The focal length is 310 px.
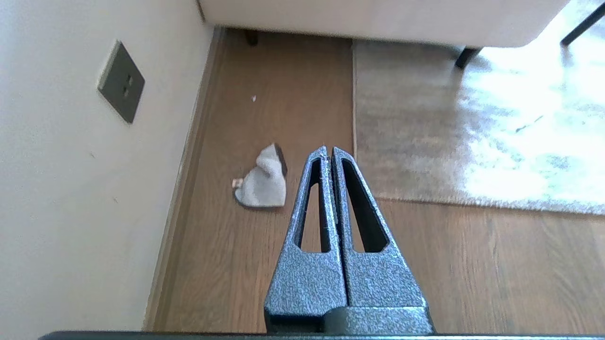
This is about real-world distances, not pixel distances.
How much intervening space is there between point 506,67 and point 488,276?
66.2 centimetres

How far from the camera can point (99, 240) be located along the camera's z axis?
42.1cm

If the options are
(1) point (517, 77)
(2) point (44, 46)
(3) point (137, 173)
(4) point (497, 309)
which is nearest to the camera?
(2) point (44, 46)

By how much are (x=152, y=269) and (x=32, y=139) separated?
375mm

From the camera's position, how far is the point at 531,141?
0.858 metres

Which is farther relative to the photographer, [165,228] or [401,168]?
[401,168]

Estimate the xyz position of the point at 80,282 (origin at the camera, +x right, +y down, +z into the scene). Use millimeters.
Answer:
(-278, 135, 388)

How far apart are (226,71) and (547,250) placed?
0.976 metres

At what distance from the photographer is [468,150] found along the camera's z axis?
83.8cm

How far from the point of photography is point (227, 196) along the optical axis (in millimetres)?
763

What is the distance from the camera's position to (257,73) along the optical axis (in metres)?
0.915

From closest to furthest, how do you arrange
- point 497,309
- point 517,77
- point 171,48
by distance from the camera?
point 171,48, point 497,309, point 517,77

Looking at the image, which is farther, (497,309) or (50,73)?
(497,309)

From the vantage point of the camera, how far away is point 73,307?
38.0 centimetres

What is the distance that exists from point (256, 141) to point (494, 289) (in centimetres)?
67.8

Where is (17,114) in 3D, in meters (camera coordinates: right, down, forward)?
(-0.259, -0.056, 0.281)

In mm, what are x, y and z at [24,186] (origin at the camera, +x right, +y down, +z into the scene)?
(-263, 11, 294)

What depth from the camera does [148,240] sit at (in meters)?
0.571

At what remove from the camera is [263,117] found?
2.808ft

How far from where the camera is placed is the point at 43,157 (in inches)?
12.32

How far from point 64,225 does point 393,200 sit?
66.1 centimetres

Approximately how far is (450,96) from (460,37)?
0.181 meters

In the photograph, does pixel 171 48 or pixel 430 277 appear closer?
pixel 171 48
